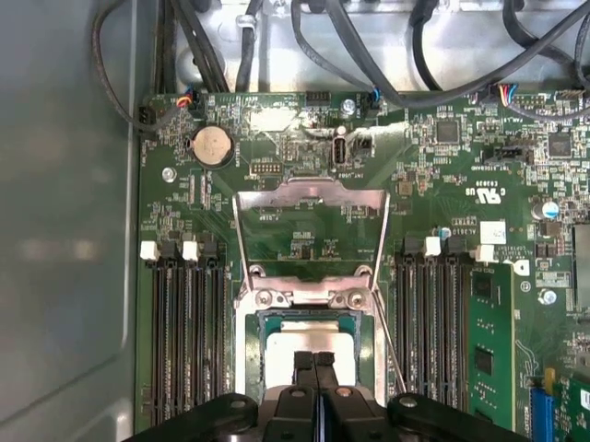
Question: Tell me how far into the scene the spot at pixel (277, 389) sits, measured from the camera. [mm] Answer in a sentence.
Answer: It's roughly 115 mm from the lens.

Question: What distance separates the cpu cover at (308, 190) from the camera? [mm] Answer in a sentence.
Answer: It's 187 mm away.

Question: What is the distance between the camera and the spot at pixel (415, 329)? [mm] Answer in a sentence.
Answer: That's 184 mm.

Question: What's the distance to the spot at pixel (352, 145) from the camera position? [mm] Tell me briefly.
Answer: 191 mm, roughly.

